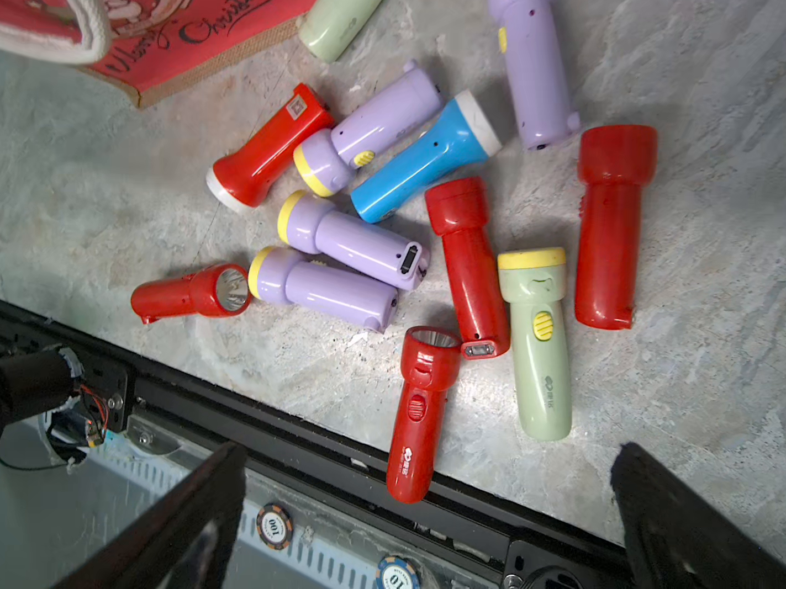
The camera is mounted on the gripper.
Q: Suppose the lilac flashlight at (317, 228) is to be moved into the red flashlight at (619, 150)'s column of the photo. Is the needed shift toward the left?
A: no
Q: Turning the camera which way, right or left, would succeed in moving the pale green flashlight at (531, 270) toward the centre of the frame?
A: right
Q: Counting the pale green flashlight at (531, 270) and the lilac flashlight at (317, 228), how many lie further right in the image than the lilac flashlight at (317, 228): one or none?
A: one
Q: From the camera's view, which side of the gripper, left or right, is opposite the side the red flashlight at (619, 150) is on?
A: left
